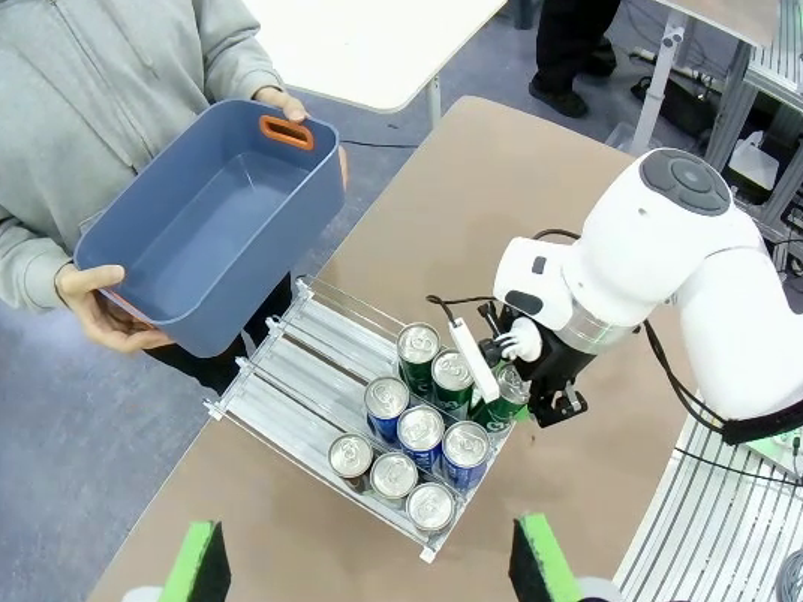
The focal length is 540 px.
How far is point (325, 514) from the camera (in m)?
0.692
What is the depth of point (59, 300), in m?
0.535
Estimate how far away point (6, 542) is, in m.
1.623
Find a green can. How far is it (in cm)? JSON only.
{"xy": [420, 337], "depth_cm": 62.0}
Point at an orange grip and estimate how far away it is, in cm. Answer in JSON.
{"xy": [280, 131], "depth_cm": 58.2}
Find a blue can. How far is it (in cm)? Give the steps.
Pixel: (387, 394)
Endpoints: (366, 403), (402, 414)
Span in pixels = sqrt((402 - 366)^2 + (414 - 403)^2) = 38 px
Physical span: about 4.2 cm
Depth = focal length * physical span / span in pixels = 540 * 4.2 / 38 = 59.7 cm
